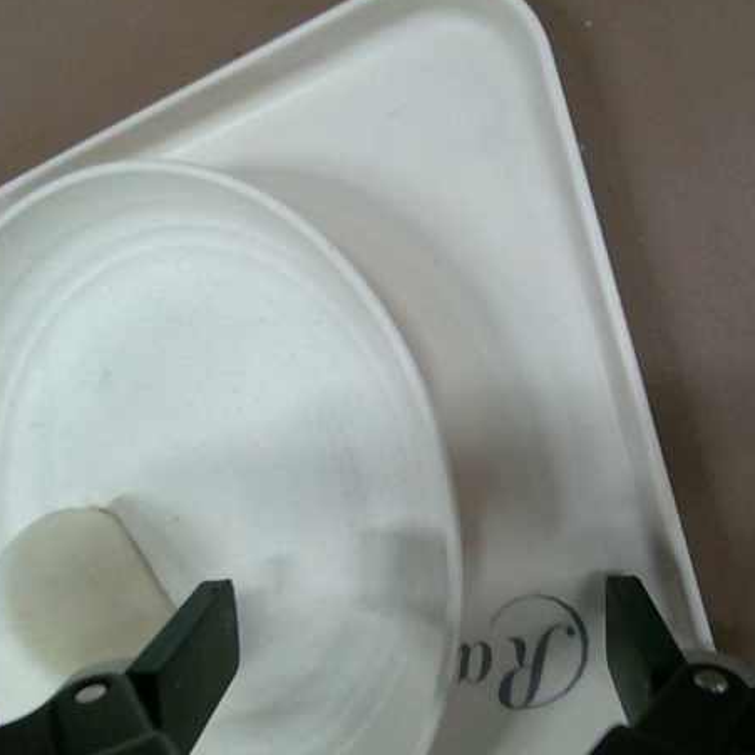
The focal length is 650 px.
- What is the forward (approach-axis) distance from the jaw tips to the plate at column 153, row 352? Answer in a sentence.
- The plate at column 153, row 352 lies ahead of the gripper tips, along the gripper axis, by 47 mm.
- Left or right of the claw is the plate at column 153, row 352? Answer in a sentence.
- To line up with the plate at column 153, row 352, the gripper must shift left.
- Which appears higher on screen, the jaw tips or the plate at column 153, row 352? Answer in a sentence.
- The plate at column 153, row 352 is higher in the image.
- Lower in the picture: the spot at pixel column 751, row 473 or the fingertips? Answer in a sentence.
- In the picture, the fingertips appear lower than the spot at pixel column 751, row 473.
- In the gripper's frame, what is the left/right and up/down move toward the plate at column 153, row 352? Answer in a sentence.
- The sideways and vertical offset from the gripper's axis to the plate at column 153, row 352 is 87 mm left and 56 mm up.
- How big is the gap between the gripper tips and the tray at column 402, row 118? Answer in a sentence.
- The straight-line distance between the gripper tips and the tray at column 402, row 118 is 123 mm.
